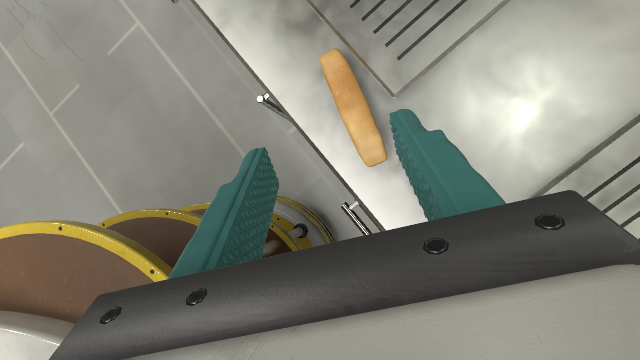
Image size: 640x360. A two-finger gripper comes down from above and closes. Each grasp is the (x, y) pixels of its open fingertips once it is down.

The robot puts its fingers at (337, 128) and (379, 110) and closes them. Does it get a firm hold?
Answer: Yes

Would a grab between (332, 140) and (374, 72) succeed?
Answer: No

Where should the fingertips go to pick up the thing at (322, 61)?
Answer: [[331, 118], [376, 97]]

